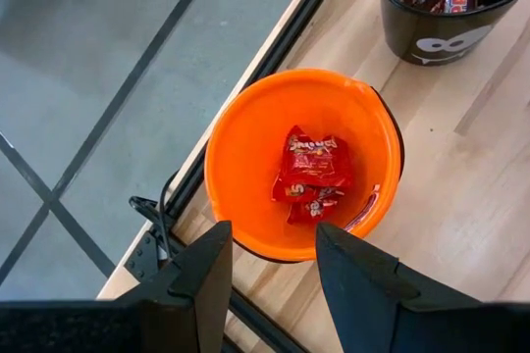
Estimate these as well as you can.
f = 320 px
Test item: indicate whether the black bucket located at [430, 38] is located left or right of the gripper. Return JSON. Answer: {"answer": "right"}
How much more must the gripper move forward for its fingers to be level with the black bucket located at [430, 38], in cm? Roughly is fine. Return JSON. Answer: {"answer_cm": 25}
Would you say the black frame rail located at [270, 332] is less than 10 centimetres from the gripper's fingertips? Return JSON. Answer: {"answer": false}
